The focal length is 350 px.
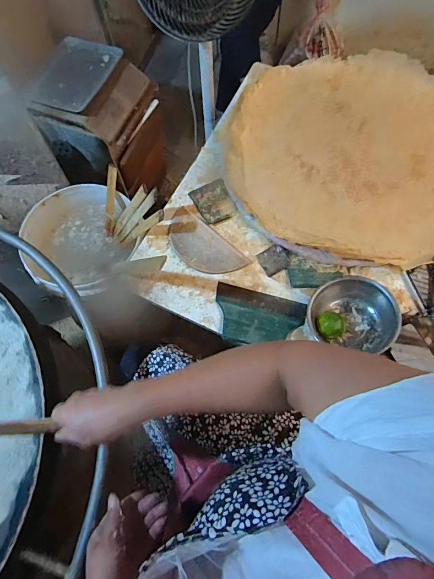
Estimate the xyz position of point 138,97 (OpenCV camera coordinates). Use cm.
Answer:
(-28.0, -68.3, 125.6)

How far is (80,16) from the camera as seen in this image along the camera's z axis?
4.748ft

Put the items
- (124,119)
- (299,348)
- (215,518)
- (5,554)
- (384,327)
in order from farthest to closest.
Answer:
1. (124,119)
2. (384,327)
3. (5,554)
4. (299,348)
5. (215,518)

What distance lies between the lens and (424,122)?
0.884 metres

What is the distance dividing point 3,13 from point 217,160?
0.964 m

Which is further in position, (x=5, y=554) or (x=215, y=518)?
(x=5, y=554)

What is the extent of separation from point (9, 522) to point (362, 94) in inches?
45.88

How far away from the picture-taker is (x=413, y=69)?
3.096 ft

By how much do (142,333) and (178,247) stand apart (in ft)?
1.415

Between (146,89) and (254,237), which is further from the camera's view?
(146,89)

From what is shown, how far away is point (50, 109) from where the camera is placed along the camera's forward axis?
1137mm

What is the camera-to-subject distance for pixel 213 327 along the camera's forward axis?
0.735 meters

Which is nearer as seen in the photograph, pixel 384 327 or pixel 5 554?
pixel 5 554

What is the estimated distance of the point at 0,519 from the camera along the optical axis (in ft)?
1.511

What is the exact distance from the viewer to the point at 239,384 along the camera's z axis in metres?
0.396

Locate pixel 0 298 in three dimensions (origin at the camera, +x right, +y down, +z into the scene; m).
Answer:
(-0.357, 0.015, 0.582)

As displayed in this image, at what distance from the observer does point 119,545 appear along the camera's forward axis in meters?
0.437

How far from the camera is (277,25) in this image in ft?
5.913

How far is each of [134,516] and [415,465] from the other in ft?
1.406

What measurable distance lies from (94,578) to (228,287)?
523 mm

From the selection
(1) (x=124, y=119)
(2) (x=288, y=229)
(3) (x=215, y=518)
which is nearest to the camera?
(3) (x=215, y=518)

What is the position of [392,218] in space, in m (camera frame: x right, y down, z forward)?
(0.402, -0.163, 0.804)

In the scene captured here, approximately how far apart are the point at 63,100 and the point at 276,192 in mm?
809
